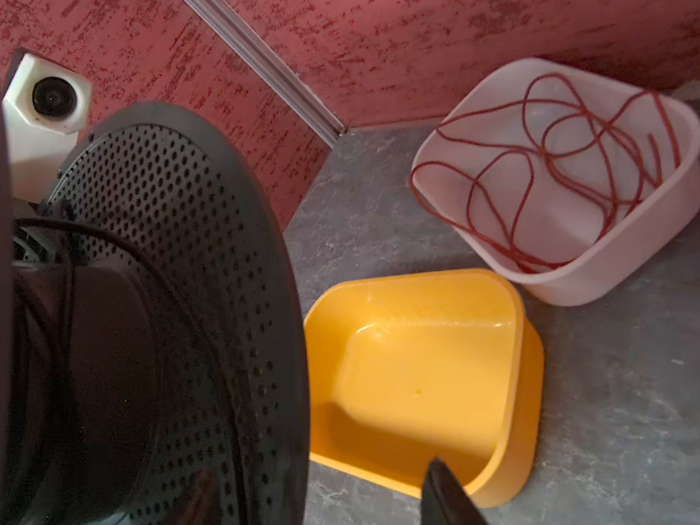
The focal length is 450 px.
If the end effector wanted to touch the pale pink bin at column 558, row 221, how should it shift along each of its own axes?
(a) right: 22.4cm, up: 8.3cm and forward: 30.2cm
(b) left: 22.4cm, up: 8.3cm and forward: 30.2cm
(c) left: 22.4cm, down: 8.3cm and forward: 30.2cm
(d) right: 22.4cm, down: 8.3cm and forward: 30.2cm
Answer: (d) right: 22.4cm, down: 8.3cm and forward: 30.2cm
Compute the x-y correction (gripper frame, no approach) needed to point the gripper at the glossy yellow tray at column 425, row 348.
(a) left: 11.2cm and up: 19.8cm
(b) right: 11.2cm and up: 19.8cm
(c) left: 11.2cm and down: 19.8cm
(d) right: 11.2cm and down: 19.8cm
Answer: (d) right: 11.2cm and down: 19.8cm
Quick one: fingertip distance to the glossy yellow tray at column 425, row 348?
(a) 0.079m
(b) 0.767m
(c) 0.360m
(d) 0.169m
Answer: (c) 0.360m
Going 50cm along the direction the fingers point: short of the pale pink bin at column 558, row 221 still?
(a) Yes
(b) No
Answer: (b) No
